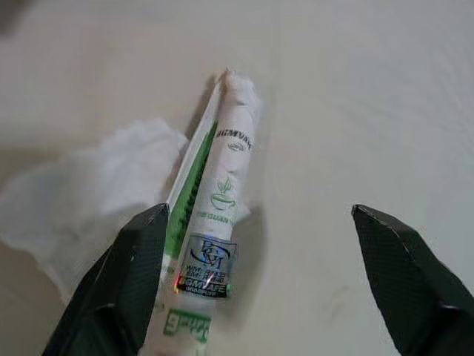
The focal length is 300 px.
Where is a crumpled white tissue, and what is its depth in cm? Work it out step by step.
Pixel: (81, 201)
Edge pixels: (26, 252), (154, 119)
Apparent size = √((154 - 26)² + (252 - 119)²) = 185 px
Physical size ≈ 7.2 cm
Depth = focal length × physical size / apparent size = 300 × 7.2 / 185 = 11.7 cm
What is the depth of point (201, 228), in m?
0.12
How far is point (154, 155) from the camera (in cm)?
13.5
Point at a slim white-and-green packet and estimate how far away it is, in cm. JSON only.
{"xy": [221, 193], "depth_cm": 13.0}
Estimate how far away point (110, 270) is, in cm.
7.1
